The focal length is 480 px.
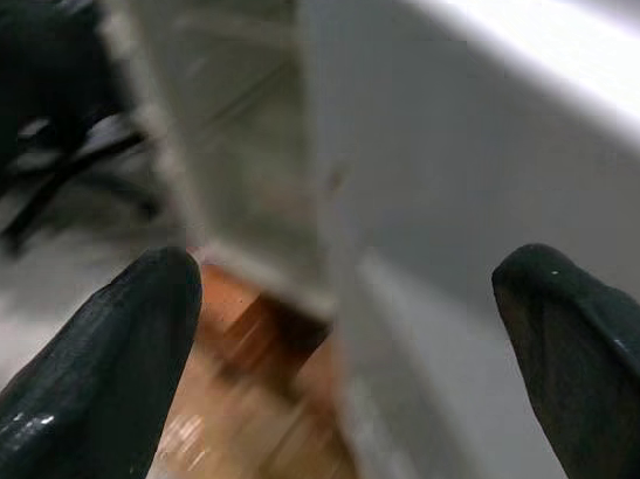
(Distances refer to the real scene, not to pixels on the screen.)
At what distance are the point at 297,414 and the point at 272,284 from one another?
10.23 inches

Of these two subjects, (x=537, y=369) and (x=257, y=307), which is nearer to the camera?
(x=537, y=369)

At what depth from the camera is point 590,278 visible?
0.078 metres

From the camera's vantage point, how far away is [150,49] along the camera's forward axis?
612 mm

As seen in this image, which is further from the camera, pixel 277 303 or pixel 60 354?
pixel 277 303

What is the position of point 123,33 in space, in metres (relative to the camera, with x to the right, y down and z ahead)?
(-0.241, -0.253, 0.573)

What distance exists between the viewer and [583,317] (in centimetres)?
7.1

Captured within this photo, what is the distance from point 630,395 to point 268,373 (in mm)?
911

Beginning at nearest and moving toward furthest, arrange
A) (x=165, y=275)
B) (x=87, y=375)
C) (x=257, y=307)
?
1. (x=87, y=375)
2. (x=165, y=275)
3. (x=257, y=307)

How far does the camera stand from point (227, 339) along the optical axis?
814 mm

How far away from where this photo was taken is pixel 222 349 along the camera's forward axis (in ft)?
2.766

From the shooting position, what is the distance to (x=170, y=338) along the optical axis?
0.276 feet

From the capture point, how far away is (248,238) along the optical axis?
2.849 feet

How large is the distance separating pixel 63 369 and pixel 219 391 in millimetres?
903

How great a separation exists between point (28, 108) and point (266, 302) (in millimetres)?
593

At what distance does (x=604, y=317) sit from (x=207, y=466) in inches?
34.60

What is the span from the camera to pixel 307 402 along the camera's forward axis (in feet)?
2.437

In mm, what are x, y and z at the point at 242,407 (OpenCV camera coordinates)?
(-146, 316, 886)

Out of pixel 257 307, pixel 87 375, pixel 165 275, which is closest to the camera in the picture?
pixel 87 375

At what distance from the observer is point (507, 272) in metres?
0.096

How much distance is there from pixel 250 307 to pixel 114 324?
0.780 meters

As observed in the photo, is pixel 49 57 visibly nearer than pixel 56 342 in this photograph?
No

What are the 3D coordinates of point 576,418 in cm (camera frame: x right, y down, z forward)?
(4.1, 2.9, 7.5)
